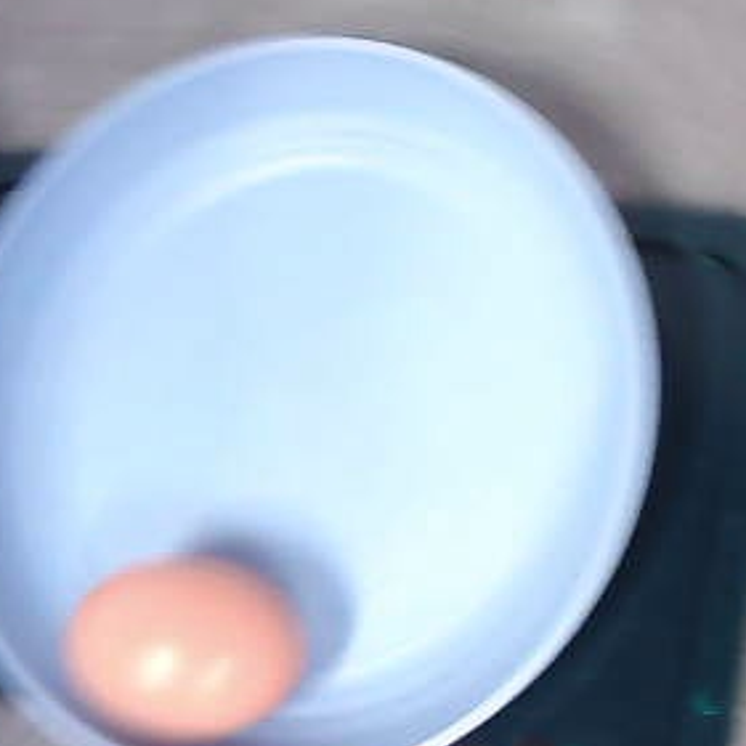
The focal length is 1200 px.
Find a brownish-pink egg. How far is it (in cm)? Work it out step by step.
Location: (184, 649)
Endpoints: (65, 649), (303, 649)
Apparent span = 303 - 65 = 238 px
Actual span ≈ 5.8 cm
Distance from the camera = focal length * actual span / apparent span = 1200 * 5.8 / 238 = 29.2 cm
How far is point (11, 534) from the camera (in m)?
0.339
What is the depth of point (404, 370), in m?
0.323
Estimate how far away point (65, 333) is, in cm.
34.9
